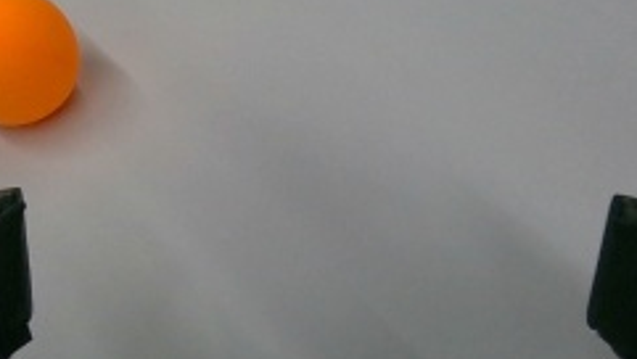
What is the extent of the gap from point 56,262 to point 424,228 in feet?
0.309

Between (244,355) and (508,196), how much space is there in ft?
0.259

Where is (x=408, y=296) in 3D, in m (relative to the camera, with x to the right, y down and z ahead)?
(0.021, 0.028, 0.139)

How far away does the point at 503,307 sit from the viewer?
0.138 meters

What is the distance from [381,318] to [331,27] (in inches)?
3.96

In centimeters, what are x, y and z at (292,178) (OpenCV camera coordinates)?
(-0.8, 0.0, 15.8)

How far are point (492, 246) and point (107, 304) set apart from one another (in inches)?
3.76

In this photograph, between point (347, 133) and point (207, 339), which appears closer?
point (207, 339)

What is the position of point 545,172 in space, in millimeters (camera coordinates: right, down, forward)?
(60, -2, 161)

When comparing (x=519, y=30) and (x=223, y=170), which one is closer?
(x=223, y=170)

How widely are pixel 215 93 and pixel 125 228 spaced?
5.2cm

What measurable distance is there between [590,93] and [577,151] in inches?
0.91

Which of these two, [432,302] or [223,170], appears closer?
[432,302]

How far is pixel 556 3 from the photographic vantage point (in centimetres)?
19.9

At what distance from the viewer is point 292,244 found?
146 mm

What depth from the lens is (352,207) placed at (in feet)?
0.502

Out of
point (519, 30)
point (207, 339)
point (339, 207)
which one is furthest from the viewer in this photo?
point (519, 30)

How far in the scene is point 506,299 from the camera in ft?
0.458

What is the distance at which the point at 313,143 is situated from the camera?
16.4 centimetres

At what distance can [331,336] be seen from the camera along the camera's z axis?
0.437 feet

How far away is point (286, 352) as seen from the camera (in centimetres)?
13.1

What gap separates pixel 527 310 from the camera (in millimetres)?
138

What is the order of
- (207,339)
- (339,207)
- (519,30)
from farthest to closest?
(519,30) > (339,207) > (207,339)
